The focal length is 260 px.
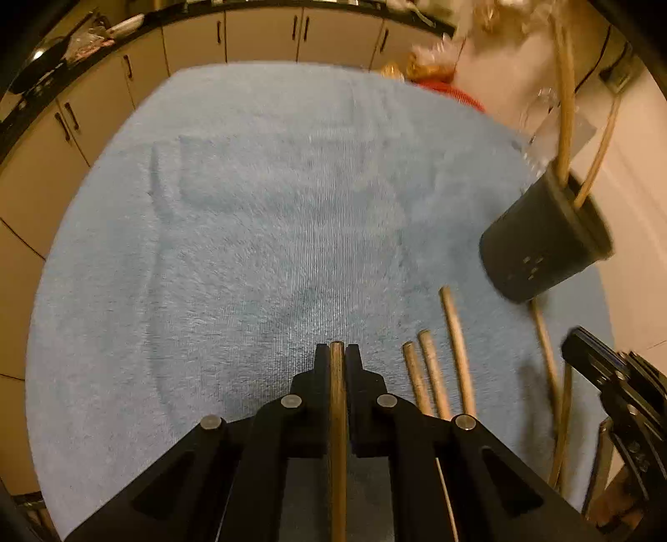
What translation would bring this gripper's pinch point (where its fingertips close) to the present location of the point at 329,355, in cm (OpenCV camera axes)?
(-0.2, -0.4, -1.9)

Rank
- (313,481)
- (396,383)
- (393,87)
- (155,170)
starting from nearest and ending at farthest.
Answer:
(313,481) → (396,383) → (155,170) → (393,87)

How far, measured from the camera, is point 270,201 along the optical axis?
0.16m

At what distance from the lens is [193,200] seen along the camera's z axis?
0.15m

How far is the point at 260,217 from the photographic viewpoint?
15.8 centimetres

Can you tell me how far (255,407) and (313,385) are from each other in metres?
0.05

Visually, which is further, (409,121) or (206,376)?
(409,121)

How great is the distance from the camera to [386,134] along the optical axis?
0.723 ft

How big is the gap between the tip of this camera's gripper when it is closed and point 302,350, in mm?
16

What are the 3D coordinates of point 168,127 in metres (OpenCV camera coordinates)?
(-0.167, -0.161, 0.182)

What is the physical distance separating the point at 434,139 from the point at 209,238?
0.823 feet

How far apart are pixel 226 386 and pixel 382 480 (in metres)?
0.10

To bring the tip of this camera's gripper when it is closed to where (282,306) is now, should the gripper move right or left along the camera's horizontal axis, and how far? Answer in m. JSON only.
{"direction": "left", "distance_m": 0.028}

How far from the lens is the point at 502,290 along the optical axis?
16.6 cm

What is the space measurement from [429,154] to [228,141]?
19.2cm

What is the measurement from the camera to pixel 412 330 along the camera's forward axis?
0.484ft

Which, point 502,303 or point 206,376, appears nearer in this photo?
point 206,376

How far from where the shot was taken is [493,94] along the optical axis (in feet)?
1.82

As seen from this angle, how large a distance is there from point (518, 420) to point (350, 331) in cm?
15.1

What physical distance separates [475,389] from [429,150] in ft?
0.74

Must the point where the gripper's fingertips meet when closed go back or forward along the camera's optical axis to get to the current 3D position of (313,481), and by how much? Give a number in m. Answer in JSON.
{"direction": "back", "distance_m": 0.024}

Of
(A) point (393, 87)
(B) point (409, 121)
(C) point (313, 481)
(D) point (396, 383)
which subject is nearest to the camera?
(C) point (313, 481)

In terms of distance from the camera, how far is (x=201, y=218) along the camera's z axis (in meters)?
0.15

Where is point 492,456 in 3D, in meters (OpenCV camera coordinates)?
(0.045, 0.048, 0.049)

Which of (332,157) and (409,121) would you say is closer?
(332,157)

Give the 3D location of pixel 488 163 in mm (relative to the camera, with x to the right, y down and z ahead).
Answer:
(192, -152, 247)

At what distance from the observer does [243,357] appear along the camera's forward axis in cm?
12.5
